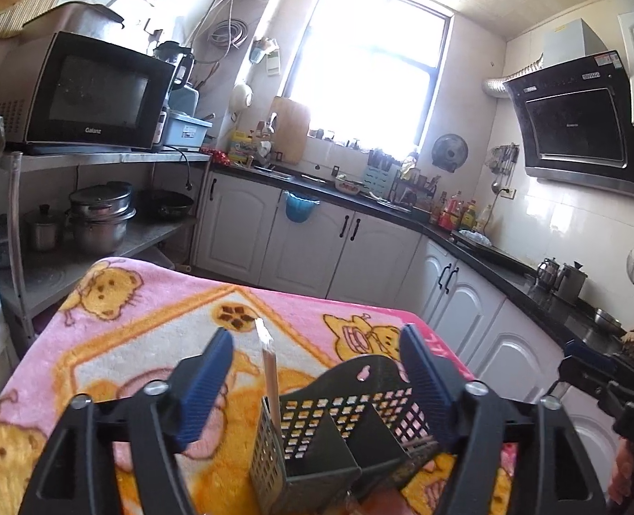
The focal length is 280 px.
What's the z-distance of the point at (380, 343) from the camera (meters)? 0.556 m
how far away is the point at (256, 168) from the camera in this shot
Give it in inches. 59.8 in
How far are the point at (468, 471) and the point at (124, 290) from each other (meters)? 0.555 m
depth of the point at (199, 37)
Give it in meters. 1.217 m
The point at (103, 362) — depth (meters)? 0.277 m
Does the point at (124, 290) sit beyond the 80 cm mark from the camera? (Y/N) N
